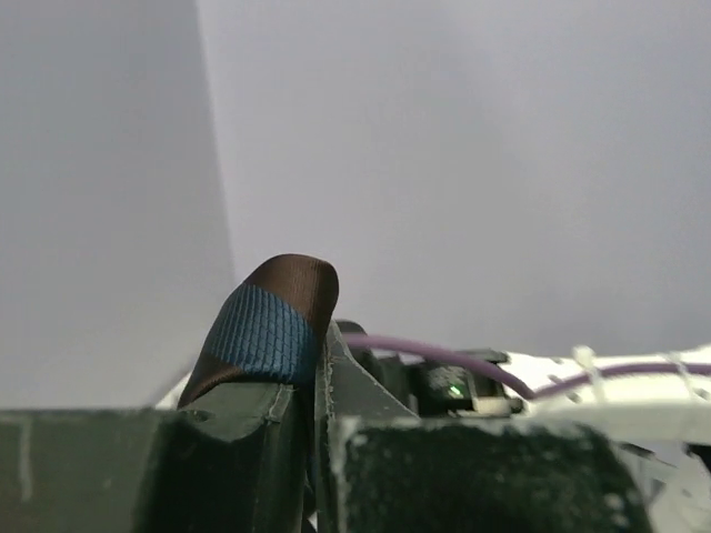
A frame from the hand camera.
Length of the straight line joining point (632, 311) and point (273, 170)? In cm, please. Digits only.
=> 62.1
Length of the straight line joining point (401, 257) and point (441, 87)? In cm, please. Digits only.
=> 28.6
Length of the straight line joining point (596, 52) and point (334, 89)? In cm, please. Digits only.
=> 35.7
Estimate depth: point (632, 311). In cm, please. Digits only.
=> 71.5
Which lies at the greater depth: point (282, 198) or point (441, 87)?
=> point (282, 198)
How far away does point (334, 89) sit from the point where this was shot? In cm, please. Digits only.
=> 74.7
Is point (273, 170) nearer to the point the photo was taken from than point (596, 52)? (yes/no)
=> No.
